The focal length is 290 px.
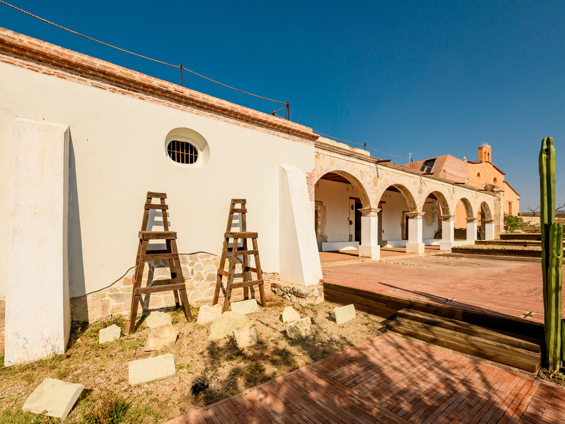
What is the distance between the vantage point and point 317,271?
6.32 metres

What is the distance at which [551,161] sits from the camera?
3.19 m

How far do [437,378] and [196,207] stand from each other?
4.67m

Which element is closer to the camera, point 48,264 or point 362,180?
point 48,264

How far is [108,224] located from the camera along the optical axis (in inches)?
187

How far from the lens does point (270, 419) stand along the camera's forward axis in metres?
2.59

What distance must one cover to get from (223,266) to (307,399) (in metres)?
3.21

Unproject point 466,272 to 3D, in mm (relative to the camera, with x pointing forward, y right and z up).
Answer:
(8244, 5276, -1739)

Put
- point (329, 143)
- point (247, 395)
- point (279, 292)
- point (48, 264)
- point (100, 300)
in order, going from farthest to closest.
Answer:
1. point (329, 143)
2. point (279, 292)
3. point (100, 300)
4. point (48, 264)
5. point (247, 395)

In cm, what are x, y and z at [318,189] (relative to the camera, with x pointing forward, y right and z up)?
(1369, 173, 109)

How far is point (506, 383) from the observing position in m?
3.11

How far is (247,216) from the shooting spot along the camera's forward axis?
21.1 feet

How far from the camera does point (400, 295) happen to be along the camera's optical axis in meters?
5.38

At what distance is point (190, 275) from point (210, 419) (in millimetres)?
3293

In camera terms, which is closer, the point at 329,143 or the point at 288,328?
the point at 288,328

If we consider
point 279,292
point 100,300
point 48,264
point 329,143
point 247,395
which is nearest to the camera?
point 247,395

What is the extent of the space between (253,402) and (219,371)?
2.47ft

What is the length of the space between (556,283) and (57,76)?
717 centimetres

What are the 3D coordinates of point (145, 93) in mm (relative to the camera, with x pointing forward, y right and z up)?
(5182, -2478, 2144)

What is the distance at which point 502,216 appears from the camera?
66.2ft

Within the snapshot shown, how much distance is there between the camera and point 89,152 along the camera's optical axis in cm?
462

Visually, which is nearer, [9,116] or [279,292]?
[9,116]

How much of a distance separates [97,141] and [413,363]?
18.6 feet
